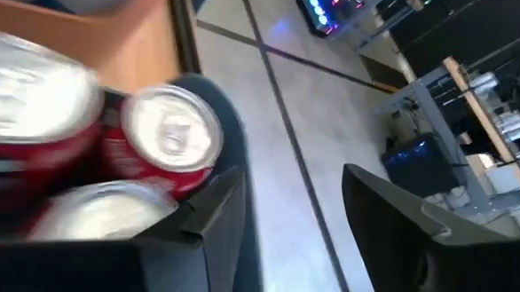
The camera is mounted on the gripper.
Q: I need to line up with the blue-grey bin seen at 228,195. How far sideways? Use centimeters. No need to be exact.
A: 2 cm to the left
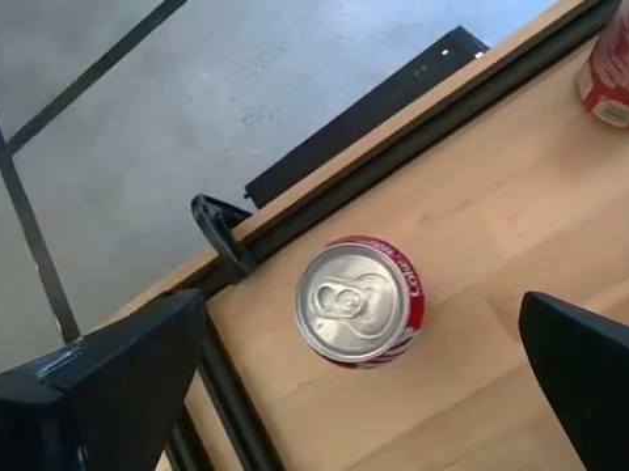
Q: I need to line up with the upright red can seen at 359,301. How far sideways? Use centimeters. No need to be exact.
A: 1 cm to the right
